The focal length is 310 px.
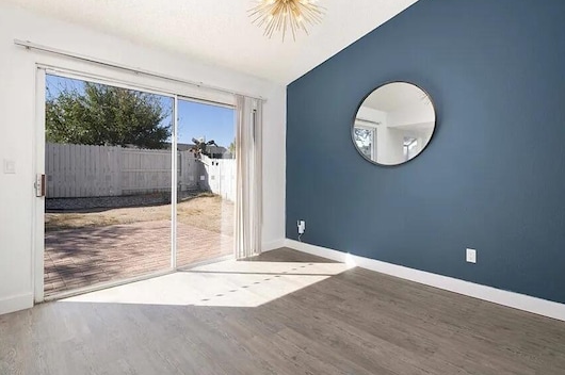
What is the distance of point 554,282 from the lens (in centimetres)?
258

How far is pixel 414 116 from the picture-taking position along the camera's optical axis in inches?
130

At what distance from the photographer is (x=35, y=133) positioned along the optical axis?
99.2 inches

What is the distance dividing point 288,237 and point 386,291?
6.19 feet

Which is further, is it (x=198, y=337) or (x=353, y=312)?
(x=353, y=312)

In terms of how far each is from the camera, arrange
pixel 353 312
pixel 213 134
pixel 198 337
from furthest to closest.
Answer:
pixel 213 134, pixel 353 312, pixel 198 337

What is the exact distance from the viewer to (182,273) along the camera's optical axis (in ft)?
11.3

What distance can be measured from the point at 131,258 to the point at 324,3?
3.34m

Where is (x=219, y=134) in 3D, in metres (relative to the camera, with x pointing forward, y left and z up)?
(3.93, 0.83, 0.69)

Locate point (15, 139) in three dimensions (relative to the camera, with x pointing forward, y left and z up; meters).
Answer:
(2.42, 2.20, 0.40)

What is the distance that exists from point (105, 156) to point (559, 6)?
416 centimetres

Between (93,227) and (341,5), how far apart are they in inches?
134

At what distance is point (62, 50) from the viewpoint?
8.43 ft

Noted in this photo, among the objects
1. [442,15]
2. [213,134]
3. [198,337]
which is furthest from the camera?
[213,134]

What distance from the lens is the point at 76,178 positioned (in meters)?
2.82

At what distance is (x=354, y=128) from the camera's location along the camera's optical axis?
12.6ft

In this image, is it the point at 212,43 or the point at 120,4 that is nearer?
the point at 120,4

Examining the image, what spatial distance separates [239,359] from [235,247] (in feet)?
7.07

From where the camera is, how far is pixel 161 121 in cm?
337

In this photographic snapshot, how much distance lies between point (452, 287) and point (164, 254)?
3.05 metres

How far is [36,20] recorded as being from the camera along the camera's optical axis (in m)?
2.46

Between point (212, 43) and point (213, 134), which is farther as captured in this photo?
point (213, 134)

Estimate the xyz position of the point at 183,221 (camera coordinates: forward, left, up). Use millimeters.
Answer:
(3601, 1175, -394)
